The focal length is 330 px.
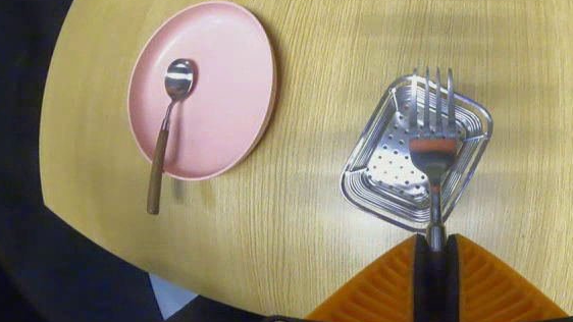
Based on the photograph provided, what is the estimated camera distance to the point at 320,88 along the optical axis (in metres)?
0.318

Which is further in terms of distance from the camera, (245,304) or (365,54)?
(245,304)

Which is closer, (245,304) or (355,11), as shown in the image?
(355,11)

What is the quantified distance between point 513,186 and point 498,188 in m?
0.015

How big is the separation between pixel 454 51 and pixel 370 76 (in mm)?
86

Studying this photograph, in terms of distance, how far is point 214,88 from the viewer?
0.355 meters

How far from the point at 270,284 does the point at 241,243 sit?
0.059 meters

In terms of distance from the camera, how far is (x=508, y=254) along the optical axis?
0.825ft

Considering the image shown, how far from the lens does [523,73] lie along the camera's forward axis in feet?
0.789

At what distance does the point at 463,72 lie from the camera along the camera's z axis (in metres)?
0.264

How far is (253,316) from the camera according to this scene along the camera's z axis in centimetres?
37.5

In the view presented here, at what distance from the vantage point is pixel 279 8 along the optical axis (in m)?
0.338

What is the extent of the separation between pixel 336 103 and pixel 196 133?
16.3cm

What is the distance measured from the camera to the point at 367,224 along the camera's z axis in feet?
0.995

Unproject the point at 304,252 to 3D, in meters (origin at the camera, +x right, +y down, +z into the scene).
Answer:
(0.011, 0.104, 0.331)

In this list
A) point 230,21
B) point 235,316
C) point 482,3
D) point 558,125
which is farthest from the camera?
point 235,316

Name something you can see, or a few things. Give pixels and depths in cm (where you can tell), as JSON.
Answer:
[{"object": "table", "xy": [571, 81], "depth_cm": 22.0}, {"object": "pink plate", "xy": [225, 81], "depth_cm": 34.9}, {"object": "fork", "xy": [434, 131]}, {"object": "holder", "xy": [388, 172]}, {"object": "spoon", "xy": [168, 126], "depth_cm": 35.6}]

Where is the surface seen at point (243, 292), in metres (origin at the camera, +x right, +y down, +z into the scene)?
(-0.068, 0.175, 0.369)
